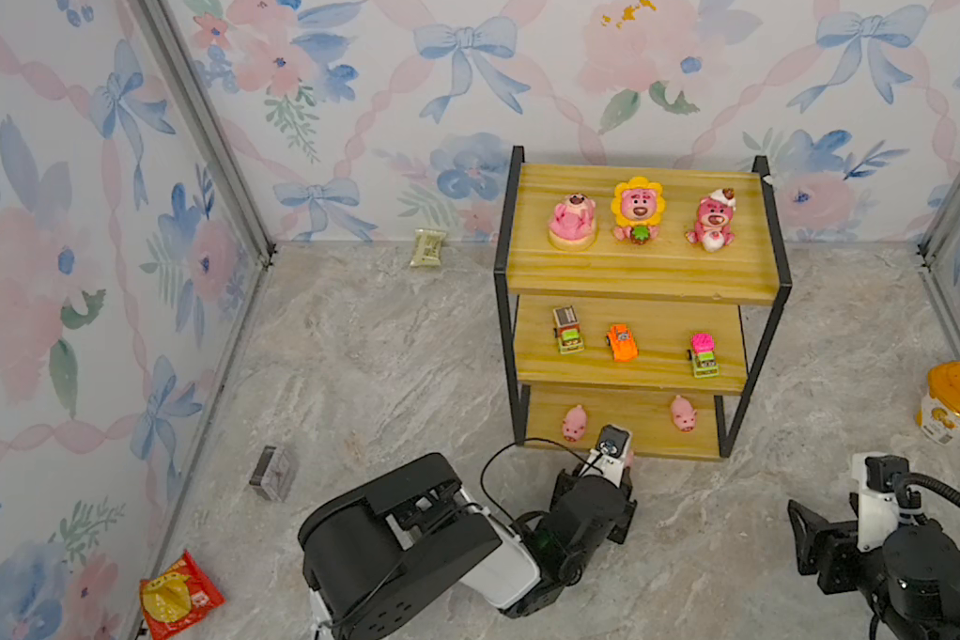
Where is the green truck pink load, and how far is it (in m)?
(704, 352), 0.837 m
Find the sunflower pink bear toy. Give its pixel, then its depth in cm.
(638, 204), 72.1 cm
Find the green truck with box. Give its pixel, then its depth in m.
(565, 320), 0.855 m
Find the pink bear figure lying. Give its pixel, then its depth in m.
(713, 221), 0.716 m
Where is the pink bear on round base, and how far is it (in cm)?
(575, 225), 72.8 cm
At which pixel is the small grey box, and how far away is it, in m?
(272, 474), 0.906 m
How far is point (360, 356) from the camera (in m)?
1.081
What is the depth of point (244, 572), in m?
0.878
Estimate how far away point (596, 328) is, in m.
0.886
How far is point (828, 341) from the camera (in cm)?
110.2
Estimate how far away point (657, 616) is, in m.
0.846
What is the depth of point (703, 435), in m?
0.987
